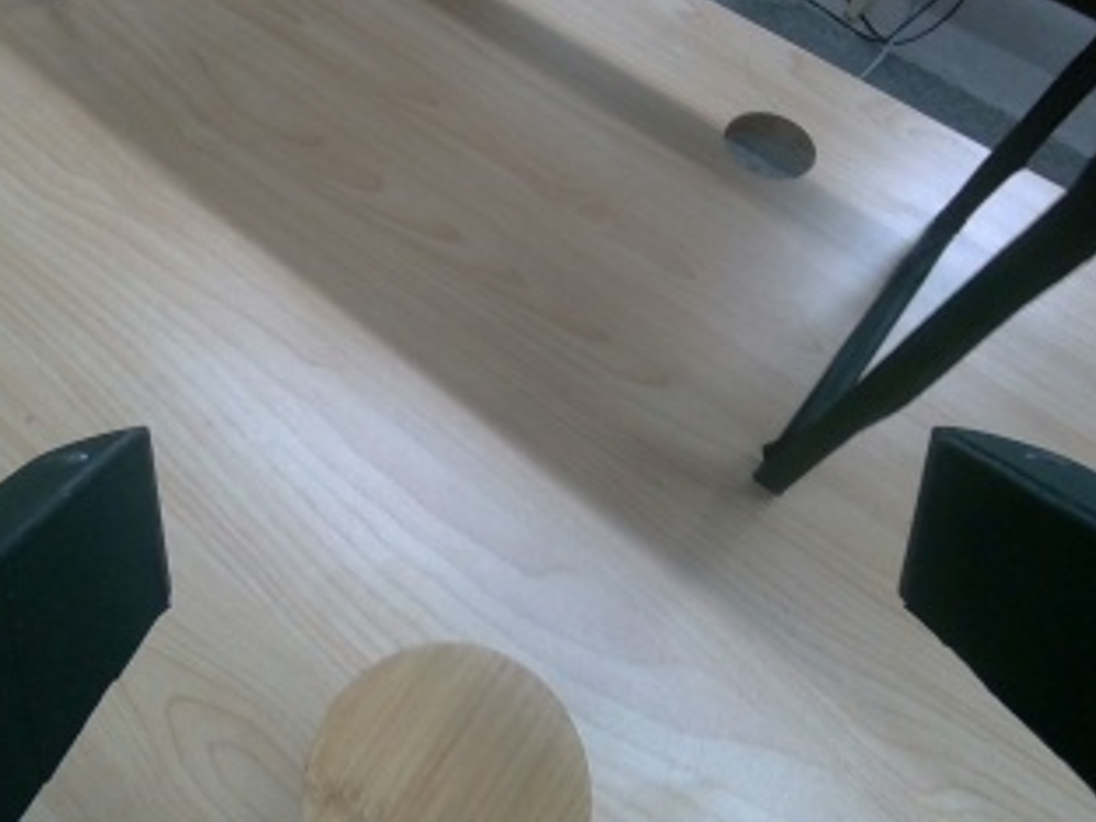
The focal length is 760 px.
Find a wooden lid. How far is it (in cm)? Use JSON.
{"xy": [446, 743], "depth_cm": 17.4}
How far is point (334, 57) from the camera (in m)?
0.41
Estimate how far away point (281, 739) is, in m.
0.26
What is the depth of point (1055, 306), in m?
0.35
